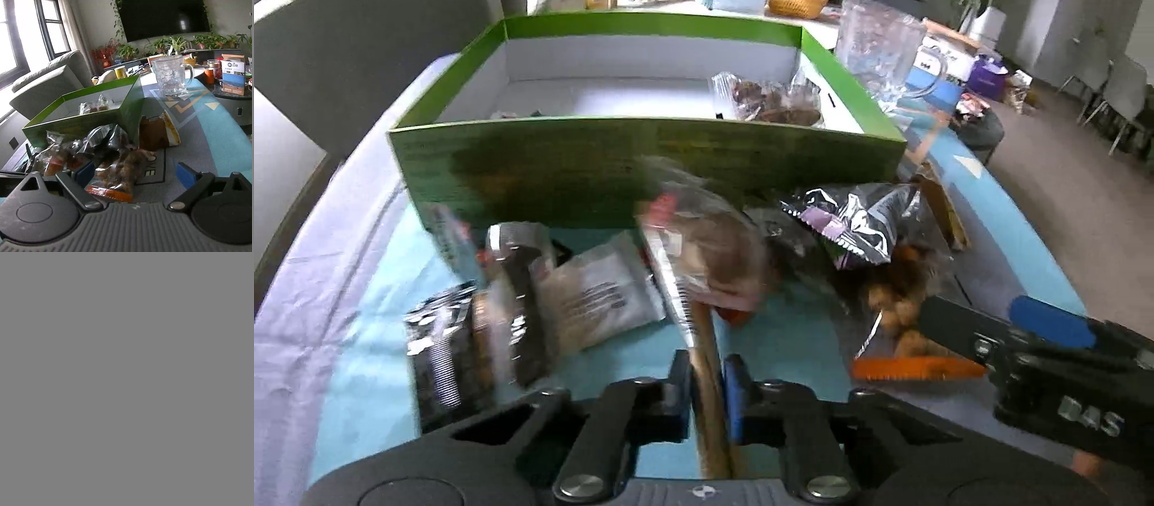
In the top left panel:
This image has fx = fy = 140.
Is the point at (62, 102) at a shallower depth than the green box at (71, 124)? no
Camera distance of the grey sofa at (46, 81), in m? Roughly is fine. about 0.66 m
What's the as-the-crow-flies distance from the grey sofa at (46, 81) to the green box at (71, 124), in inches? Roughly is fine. about 22 in
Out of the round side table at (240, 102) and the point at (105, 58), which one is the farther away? the point at (105, 58)
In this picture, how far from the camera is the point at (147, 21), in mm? about 2071 mm
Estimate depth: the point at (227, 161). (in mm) about 148 mm
